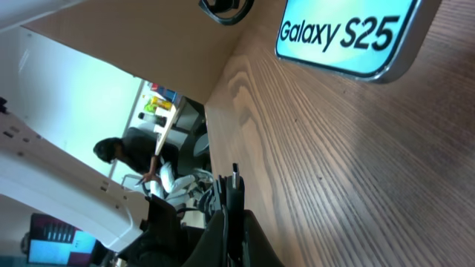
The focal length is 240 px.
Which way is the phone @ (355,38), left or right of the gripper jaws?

Right, that's it.

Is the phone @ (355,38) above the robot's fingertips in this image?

Yes.

